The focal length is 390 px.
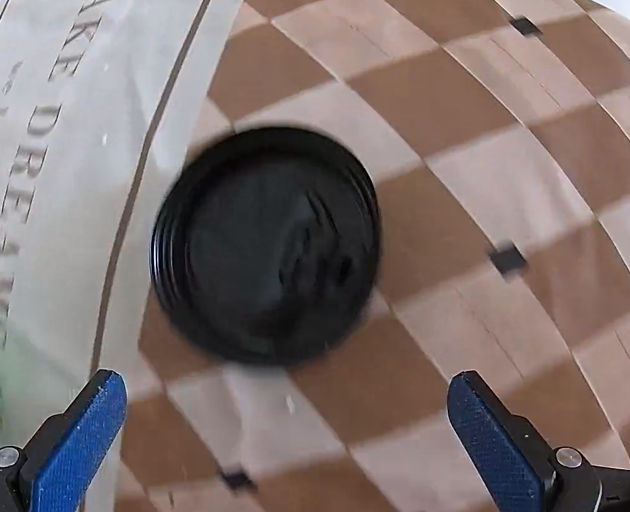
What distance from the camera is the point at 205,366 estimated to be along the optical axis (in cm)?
16.1

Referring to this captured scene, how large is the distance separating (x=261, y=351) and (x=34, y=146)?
0.191 meters

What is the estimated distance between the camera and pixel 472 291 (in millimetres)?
152

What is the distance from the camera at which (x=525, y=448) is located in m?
0.070

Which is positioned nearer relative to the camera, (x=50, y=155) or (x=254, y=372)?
(x=254, y=372)

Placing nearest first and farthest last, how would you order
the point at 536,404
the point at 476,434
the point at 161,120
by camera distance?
the point at 476,434
the point at 536,404
the point at 161,120

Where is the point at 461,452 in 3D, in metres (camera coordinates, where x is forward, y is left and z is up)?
(0.145, -0.066, -0.085)

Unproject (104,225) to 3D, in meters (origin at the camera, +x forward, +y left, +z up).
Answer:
(0.175, 0.106, 0.016)

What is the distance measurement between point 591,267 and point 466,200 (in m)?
0.069

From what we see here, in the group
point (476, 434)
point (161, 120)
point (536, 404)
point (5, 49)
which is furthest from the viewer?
point (5, 49)

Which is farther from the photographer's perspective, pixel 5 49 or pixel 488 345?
pixel 5 49

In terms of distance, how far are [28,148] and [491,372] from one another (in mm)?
284

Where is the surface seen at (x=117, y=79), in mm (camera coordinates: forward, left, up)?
(184, 111, 102)

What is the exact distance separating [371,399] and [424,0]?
0.197 metres

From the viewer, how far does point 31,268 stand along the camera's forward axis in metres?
0.179

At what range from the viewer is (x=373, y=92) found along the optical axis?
0.541ft

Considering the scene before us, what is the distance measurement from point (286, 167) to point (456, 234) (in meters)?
0.077

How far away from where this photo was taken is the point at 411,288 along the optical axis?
0.155 metres

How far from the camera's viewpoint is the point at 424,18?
6.45 inches

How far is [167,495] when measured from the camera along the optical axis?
0.157 meters

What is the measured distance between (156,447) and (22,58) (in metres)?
0.285

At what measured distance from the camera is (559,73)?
15.1 centimetres
